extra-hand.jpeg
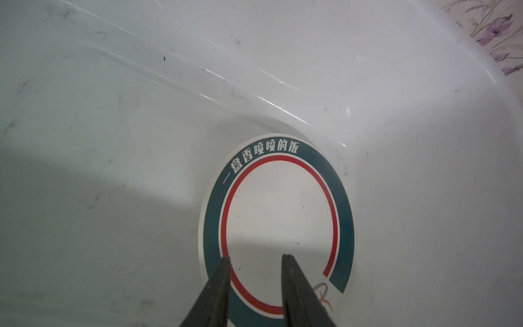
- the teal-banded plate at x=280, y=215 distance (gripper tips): 10.6 centimetres
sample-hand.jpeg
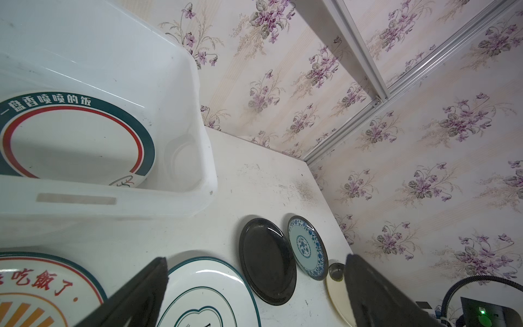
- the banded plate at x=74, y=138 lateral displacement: 26.2 centimetres left
